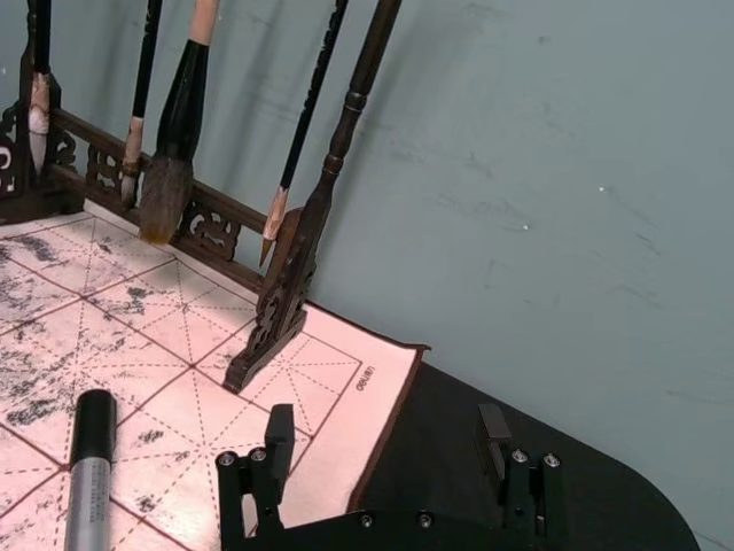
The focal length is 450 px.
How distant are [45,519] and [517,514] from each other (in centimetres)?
21.5

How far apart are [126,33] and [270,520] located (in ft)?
1.531

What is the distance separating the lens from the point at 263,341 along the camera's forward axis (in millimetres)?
321

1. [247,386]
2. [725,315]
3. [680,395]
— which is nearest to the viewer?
[247,386]

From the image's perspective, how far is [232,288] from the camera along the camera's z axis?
41.8cm

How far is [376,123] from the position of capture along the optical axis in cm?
38.4

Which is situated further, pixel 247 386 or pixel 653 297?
pixel 653 297

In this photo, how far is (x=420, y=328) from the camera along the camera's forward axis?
430 millimetres

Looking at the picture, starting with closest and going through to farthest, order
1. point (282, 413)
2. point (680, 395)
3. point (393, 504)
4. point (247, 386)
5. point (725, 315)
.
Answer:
1. point (282, 413)
2. point (393, 504)
3. point (247, 386)
4. point (725, 315)
5. point (680, 395)

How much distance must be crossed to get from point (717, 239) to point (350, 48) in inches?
12.67

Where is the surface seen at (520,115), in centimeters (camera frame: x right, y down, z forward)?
(12.2, -12.5, 35.1)

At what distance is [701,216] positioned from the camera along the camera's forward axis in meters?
0.336

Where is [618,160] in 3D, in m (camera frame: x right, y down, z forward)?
(0.194, -0.088, 0.341)

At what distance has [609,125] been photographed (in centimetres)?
33.6

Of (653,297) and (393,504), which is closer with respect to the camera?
(393,504)

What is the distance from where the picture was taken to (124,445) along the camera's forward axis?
252mm

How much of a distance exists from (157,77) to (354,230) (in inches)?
9.38

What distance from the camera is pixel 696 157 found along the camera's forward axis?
0.326 m

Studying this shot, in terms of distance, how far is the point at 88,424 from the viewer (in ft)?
0.778

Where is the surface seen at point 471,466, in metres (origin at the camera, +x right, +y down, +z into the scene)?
(0.079, 0.140, 0.329)

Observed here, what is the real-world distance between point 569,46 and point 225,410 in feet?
1.163

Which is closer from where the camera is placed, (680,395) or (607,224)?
(607,224)

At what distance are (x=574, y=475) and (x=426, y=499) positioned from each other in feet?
0.476
